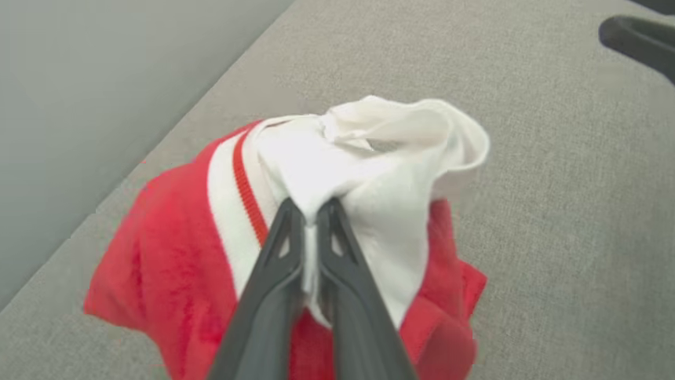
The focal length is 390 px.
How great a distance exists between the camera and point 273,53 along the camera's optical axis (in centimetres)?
41.0

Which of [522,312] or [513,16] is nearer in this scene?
[522,312]

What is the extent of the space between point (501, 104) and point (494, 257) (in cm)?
16.3

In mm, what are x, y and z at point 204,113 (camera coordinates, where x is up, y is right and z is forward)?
(72, -124, 347)

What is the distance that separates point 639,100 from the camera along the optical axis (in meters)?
0.364

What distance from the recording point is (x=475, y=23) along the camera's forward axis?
1.461ft

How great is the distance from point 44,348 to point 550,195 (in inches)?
14.02

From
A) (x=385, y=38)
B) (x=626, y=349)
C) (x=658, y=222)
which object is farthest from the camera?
(x=385, y=38)

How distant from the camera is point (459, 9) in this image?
46.5 centimetres

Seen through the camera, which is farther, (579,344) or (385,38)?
(385,38)

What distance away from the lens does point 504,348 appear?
233mm

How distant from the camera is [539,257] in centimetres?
27.1

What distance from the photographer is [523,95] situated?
1.213 ft

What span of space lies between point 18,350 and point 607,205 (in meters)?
0.405

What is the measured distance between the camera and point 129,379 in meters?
0.201

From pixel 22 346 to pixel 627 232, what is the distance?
1.316ft

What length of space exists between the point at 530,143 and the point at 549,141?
0.60 inches

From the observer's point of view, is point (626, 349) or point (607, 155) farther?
point (607, 155)

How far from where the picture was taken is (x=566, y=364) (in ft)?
0.759

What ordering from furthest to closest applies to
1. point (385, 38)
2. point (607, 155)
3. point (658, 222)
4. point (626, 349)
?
point (385, 38) → point (607, 155) → point (658, 222) → point (626, 349)

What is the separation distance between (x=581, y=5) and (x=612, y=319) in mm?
384

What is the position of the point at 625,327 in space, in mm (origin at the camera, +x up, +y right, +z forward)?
(-82, 172, 243)

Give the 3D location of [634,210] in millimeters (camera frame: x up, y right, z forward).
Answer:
(-14, 213, 293)
